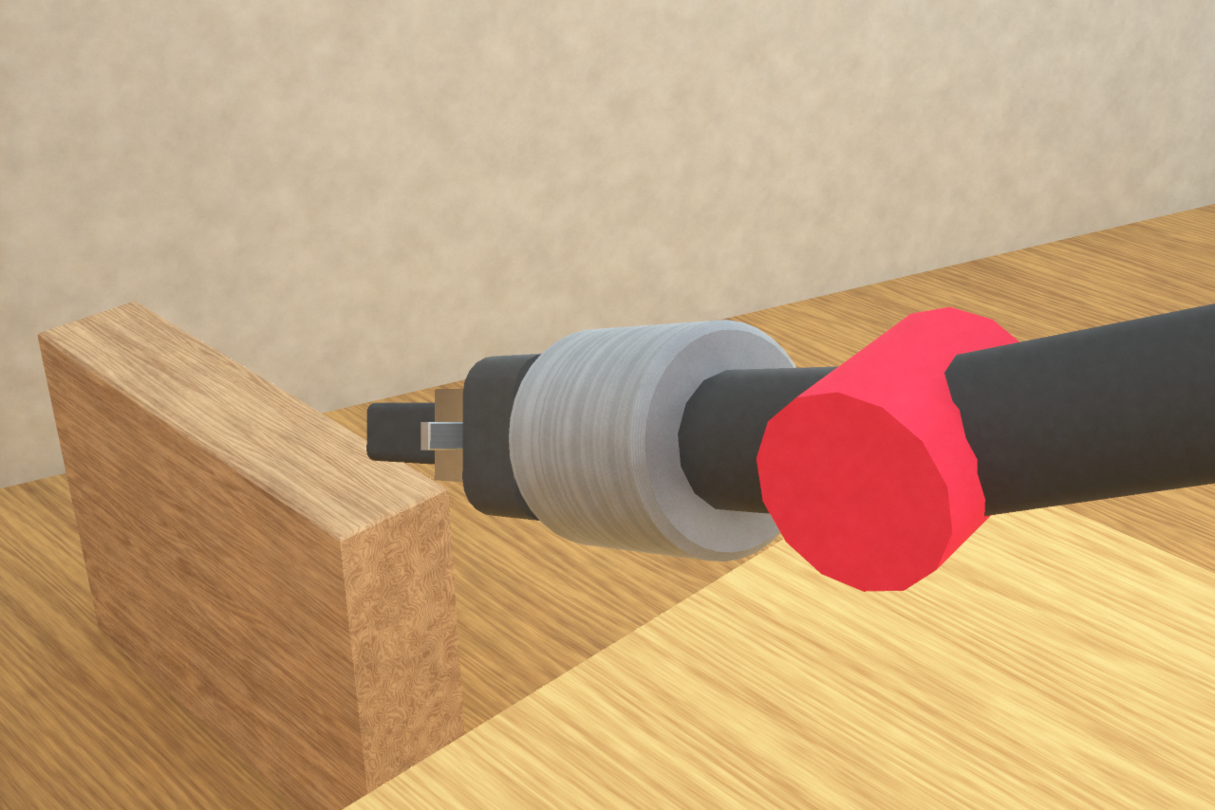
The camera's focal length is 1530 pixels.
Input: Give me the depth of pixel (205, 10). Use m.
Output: That's 2.51m.
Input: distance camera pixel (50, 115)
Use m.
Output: 2.47m from the camera.
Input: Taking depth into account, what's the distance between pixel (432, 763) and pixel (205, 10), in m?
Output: That's roughly 1.88m.
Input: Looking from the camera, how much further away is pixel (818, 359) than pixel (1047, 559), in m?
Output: Roughly 2.01m farther from the camera.
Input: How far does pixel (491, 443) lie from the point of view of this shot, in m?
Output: That's 0.51m.
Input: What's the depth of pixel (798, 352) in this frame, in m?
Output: 3.15m from the camera.
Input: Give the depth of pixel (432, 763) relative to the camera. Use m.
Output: That's 0.92m.
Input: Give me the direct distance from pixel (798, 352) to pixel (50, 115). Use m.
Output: That's roughly 1.50m.
